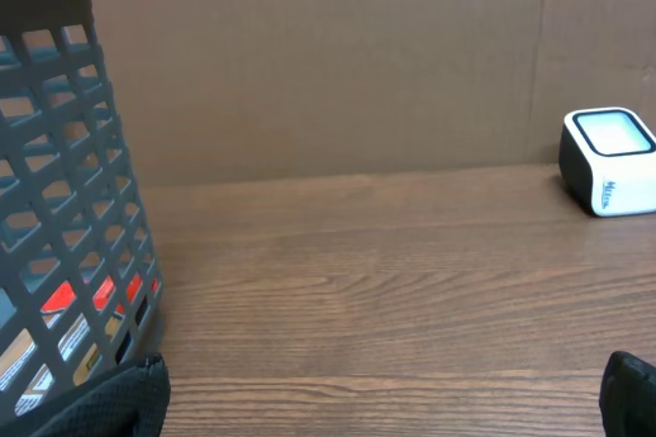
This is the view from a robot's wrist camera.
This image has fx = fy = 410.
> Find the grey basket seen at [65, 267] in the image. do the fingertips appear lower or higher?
lower
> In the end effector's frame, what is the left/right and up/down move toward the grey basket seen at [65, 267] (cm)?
16.0 left, then 3.8 down
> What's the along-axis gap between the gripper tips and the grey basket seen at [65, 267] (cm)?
10.8
